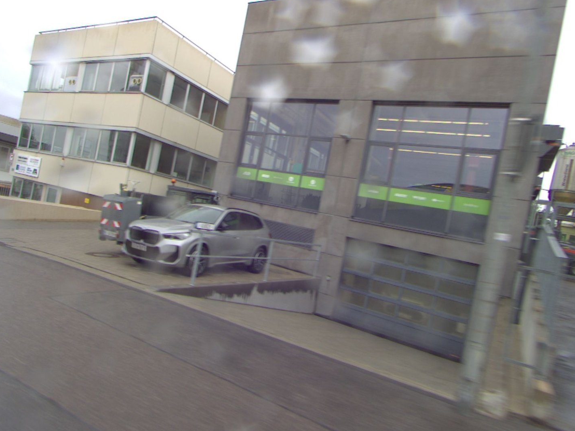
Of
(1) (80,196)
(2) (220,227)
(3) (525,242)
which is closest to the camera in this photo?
(2) (220,227)

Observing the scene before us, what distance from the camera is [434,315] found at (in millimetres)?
11117

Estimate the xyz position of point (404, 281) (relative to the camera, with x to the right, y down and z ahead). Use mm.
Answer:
(3324, 1806, 11584)

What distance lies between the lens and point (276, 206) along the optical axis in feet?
44.5

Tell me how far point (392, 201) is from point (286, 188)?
3.58 m

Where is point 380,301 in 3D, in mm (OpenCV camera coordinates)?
(2682, 2414, 11822)

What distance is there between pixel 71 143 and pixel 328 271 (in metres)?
15.4

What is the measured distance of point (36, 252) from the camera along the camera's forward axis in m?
8.45

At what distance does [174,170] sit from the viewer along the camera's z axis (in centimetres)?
2004

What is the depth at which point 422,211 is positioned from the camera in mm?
11639

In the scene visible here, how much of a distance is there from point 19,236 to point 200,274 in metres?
5.93

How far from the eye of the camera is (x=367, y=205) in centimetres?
1238

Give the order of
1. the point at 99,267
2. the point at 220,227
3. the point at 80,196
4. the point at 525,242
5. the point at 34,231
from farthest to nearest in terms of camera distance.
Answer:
the point at 80,196, the point at 34,231, the point at 525,242, the point at 220,227, the point at 99,267

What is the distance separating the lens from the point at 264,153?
14355 millimetres

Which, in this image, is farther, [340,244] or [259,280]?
[340,244]

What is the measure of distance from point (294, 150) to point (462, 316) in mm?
10688

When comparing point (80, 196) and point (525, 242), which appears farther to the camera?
point (80, 196)

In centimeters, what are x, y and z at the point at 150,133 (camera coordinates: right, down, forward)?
(-639, -367, 1817)

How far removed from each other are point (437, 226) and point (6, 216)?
14.1 meters

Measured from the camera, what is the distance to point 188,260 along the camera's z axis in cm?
829

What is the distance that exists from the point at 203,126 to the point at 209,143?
0.98m

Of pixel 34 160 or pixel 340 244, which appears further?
pixel 34 160

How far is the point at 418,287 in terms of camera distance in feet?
37.4
